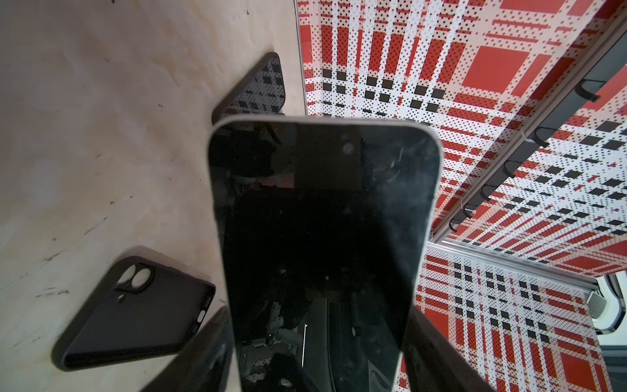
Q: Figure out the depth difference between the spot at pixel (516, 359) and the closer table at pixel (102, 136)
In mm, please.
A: 493 mm.
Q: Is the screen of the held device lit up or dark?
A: Dark
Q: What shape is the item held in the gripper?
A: It is a flat rectangle with rounded corners.
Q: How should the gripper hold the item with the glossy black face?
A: Gently, by its side edges
